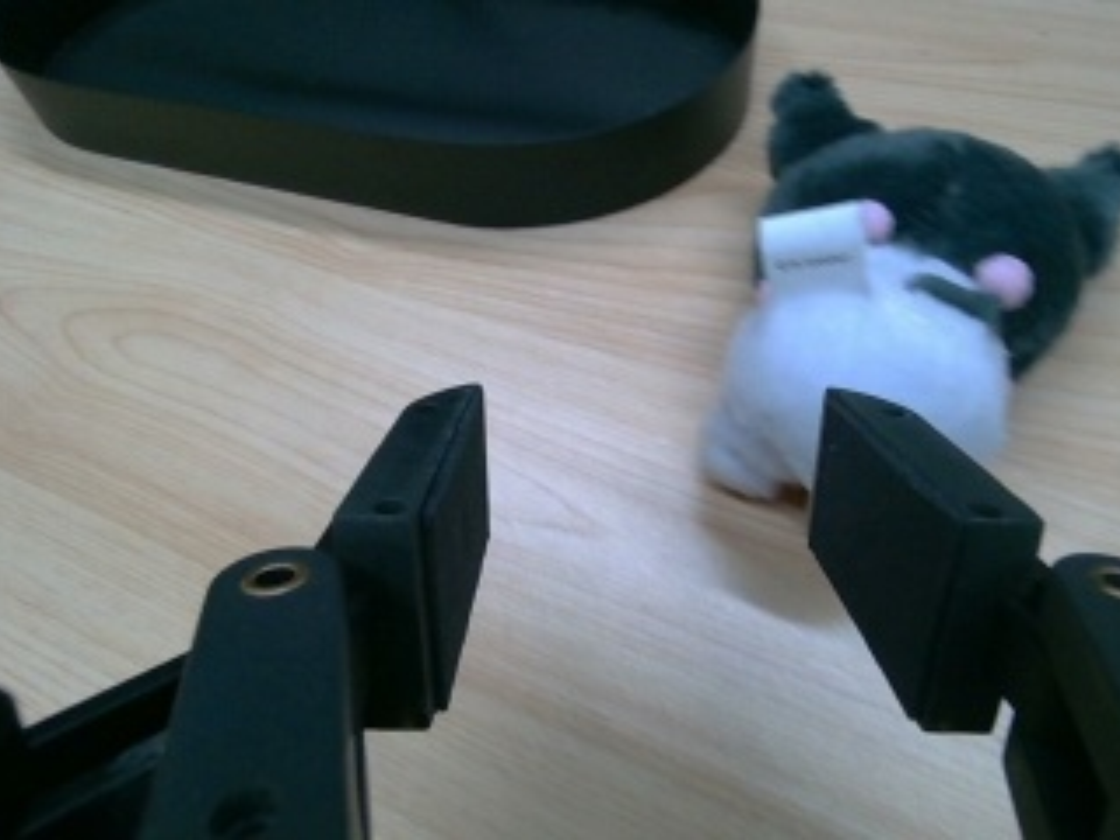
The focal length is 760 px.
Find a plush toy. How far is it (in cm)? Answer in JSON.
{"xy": [932, 246], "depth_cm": 15.0}
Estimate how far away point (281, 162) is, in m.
0.241
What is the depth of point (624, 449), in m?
0.181
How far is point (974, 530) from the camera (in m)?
0.071
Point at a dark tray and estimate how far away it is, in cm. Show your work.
Location: (470, 113)
Endpoints: (36, 113), (743, 113)
Apparent size = 743 − 36 = 707 px
Actual size ≈ 24.8 cm
Distance = focal length × actual size ÷ apparent size = 760 × 24.8 ÷ 707 = 26.7 cm
